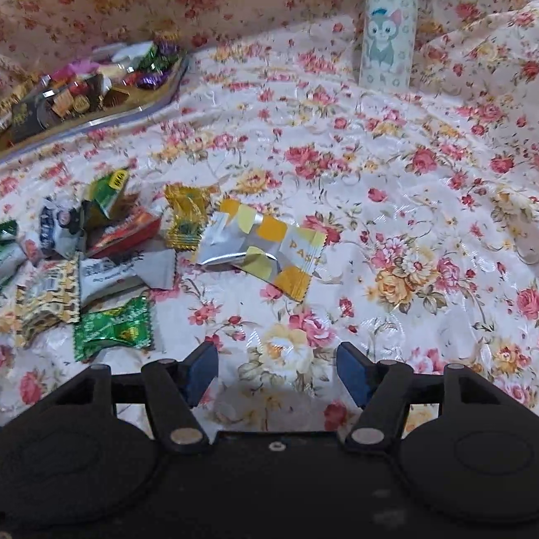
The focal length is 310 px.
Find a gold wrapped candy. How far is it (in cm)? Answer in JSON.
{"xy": [186, 218], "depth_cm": 19.9}
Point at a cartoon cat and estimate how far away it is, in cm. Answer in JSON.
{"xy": [387, 46], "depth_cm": 27.1}
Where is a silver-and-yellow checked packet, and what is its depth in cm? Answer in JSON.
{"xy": [267, 251], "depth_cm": 18.7}
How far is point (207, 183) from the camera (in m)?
0.238
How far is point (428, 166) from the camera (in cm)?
23.9
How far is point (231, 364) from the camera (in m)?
0.169
